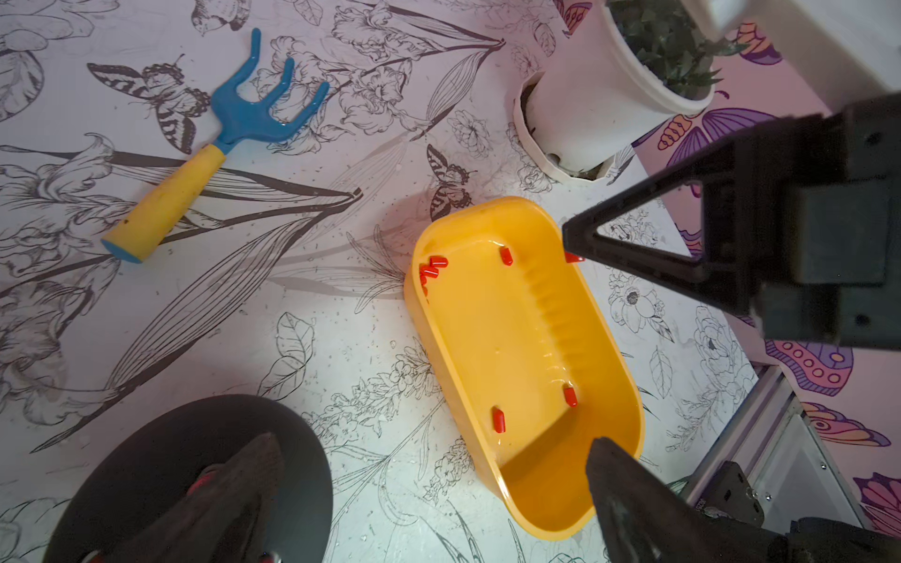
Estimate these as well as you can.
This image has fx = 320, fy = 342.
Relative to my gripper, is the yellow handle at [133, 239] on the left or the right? Left.
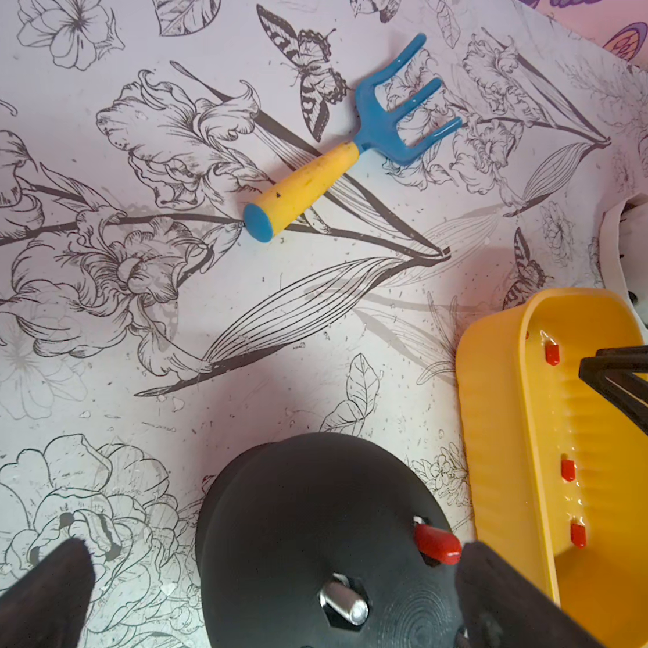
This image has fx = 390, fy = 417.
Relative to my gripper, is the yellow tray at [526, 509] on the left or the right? Right.
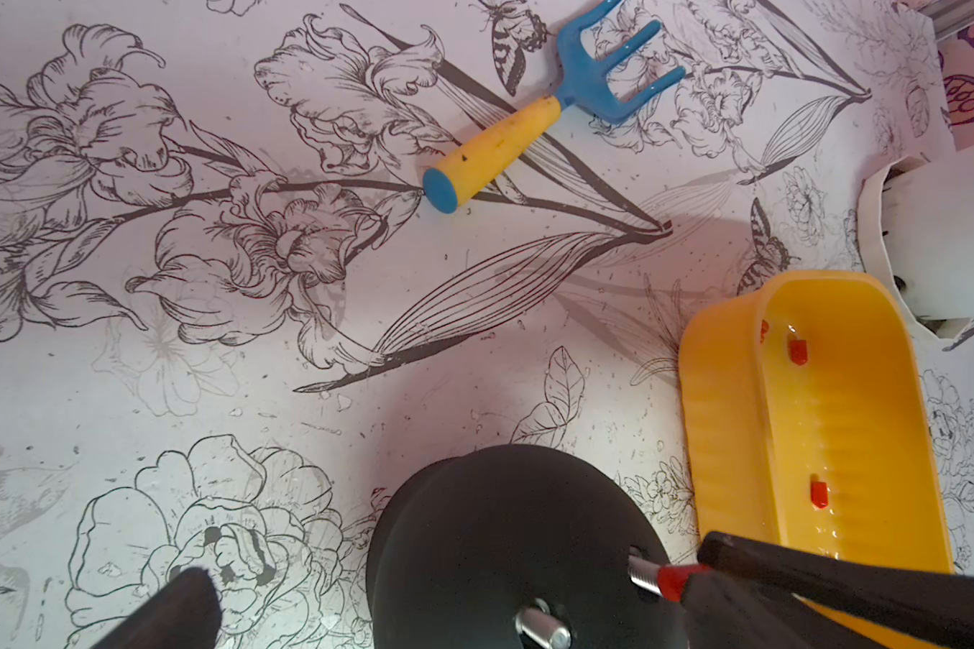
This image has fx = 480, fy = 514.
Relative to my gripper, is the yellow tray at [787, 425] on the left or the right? Right.
